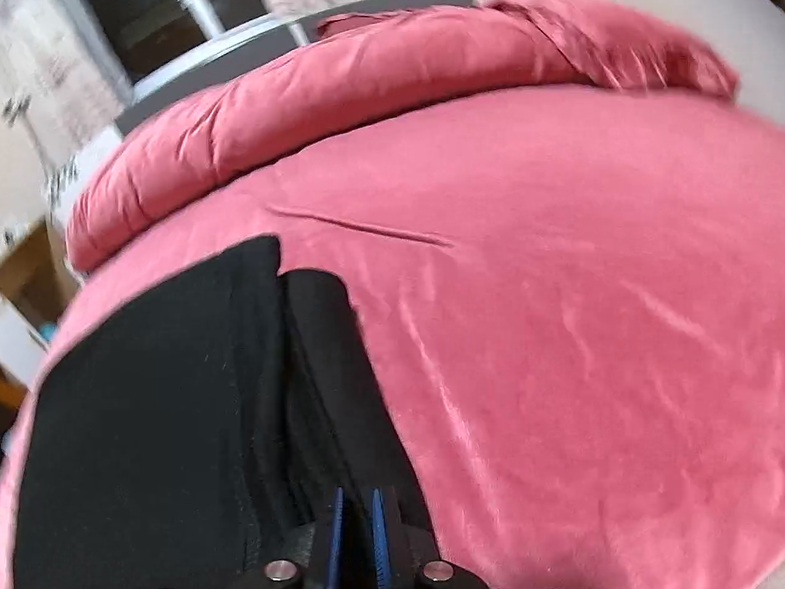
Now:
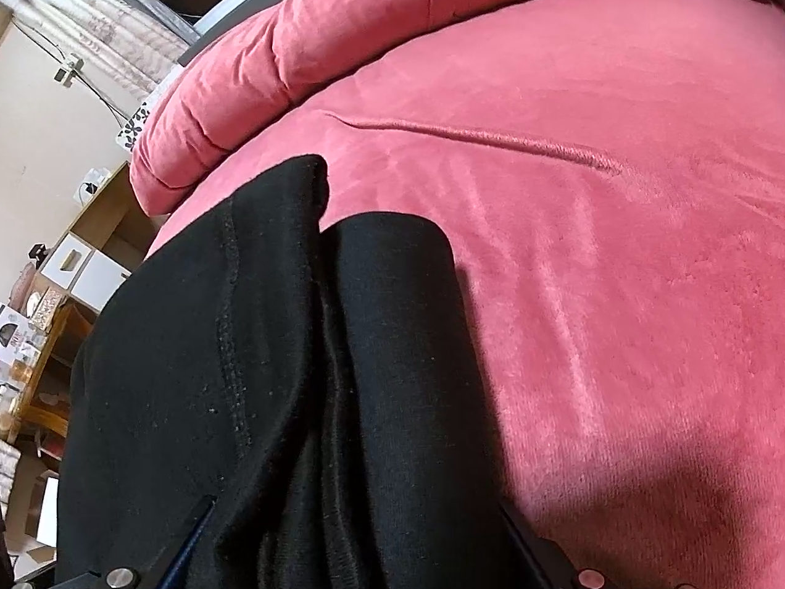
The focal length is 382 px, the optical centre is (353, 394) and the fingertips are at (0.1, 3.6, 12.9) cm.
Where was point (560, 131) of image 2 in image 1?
[422, 223]
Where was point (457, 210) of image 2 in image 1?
[352, 275]
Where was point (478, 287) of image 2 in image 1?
[364, 317]
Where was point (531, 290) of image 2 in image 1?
[396, 317]
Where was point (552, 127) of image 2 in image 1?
[418, 220]
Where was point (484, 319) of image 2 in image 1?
[368, 334]
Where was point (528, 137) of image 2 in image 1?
[401, 228]
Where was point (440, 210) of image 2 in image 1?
[342, 274]
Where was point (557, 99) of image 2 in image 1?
[426, 200]
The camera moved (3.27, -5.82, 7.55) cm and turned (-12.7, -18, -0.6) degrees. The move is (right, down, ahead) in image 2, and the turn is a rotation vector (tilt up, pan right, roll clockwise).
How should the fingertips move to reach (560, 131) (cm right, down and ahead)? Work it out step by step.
Same point in image 1: (422, 223)
Lens distortion: too large to triangulate
Estimated depth: about 12.1 cm
Right of the camera: about 9.3 cm
Down from the camera: about -11.7 cm
Offset = (right, down, depth) - fingertips = (9.3, -11.7, 12.1) - (0.1, 3.6, 12.9) = (9.2, -15.3, -0.8) cm
Between the fingers? no
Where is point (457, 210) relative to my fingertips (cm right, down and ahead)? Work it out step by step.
Same point in image 1: (352, 275)
Lens distortion: too large to triangulate
Estimated depth: about 14.1 cm
Right of the camera: about 4.3 cm
Down from the camera: about -7.6 cm
Offset = (right, down, depth) - fingertips = (4.3, -7.6, 14.1) - (0.1, 3.6, 12.9) = (4.2, -11.2, 1.2) cm
Between the fingers? no
